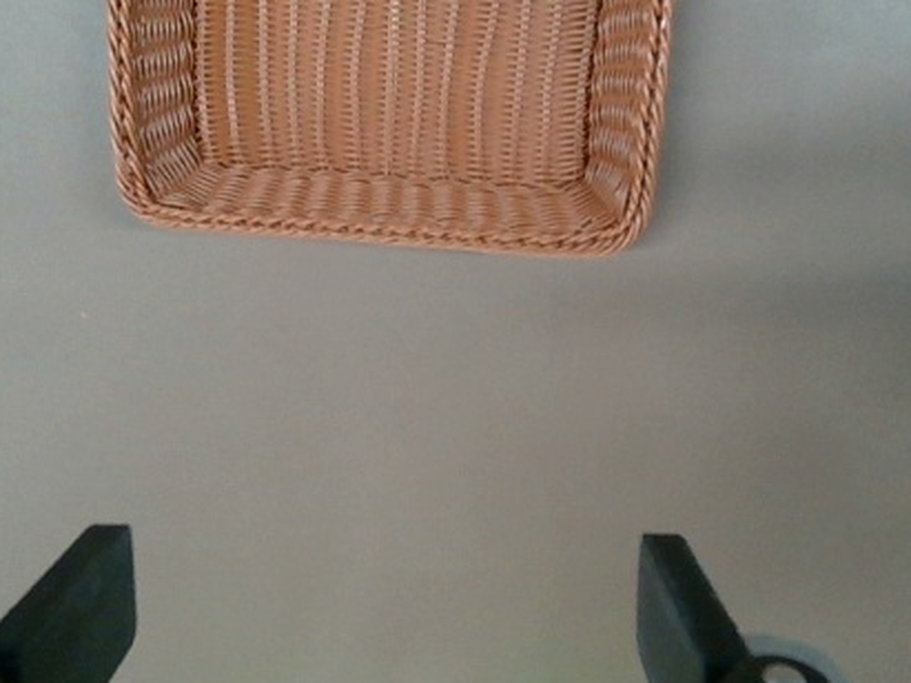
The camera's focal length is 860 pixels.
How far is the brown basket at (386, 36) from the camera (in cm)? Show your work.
Physical size ~ 34.4 cm
Edge pixels: (110, 20), (665, 56)
Apparent size = sqrt((665 - 110)**2 + (56 - 20)**2) = 556 px
Distance = focal length * physical size / apparent size = 860 * 34.4 / 556 = 53.2 cm
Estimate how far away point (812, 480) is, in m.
0.651
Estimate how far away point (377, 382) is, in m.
0.647
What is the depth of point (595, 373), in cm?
63.9
